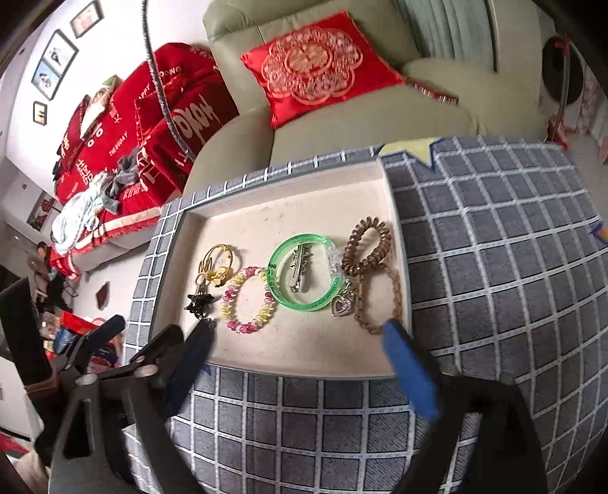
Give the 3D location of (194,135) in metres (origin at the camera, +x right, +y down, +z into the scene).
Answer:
(-0.420, -0.503, 0.787)

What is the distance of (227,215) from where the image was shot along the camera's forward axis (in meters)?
0.33

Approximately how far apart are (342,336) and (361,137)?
0.40 metres

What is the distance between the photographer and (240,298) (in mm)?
249

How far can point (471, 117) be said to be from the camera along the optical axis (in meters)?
0.32

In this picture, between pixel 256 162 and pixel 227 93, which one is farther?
pixel 227 93

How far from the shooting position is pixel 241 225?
30.2 cm

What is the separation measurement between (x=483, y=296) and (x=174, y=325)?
0.838ft

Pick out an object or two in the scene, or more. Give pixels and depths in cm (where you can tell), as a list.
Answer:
- metal hair clip [298,272]: 22.6 cm
- grey checked cloth [494,247]: 16.4 cm
- braided brown hair tie [378,300]

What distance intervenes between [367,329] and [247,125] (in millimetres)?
666

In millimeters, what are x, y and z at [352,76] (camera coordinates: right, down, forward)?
(149, -505, 485)

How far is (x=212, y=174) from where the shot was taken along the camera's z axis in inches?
20.16

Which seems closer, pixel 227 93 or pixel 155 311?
pixel 155 311

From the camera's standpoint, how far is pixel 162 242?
1.258 ft

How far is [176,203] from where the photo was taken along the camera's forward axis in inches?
16.33

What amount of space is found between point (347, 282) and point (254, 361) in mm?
118

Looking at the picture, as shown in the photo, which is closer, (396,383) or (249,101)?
(396,383)

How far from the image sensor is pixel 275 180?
26.8cm
